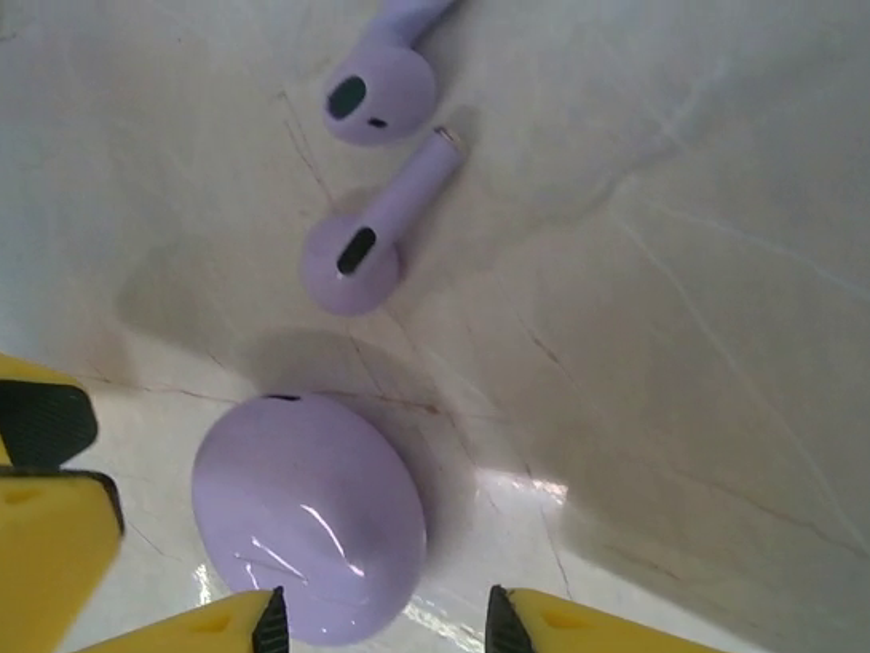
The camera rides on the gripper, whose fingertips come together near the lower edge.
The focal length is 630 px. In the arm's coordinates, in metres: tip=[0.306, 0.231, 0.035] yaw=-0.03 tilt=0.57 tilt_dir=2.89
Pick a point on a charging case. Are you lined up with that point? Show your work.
Charging case: pixel (307, 514)
Going straight down, the gripper lands at: (461, 537)
Gap right in the image ≈ -0.020 m
Gap up in the image ≈ 0.008 m
Image right, in the arm's axes = (cos(yaw), sin(yaw)) = (cos(-0.03), sin(-0.03)) = (1.000, -0.030)
Image up, in the arm's axes = (-sin(yaw), cos(yaw)) = (0.030, 1.000)
Move = gap right × image right + gap up × image up = -0.020 × (1.000, -0.030) + 0.008 × (0.030, 1.000) = (-0.020, 0.009) m
Goal = tip + move = (0.306, 0.231) + (-0.020, 0.009) = (0.286, 0.240) m
Distance to move = √((-0.020)² + 0.009²) = 0.022 m
Lined up (within 0.02 m)? 0.022 ≥ 0.02, so no
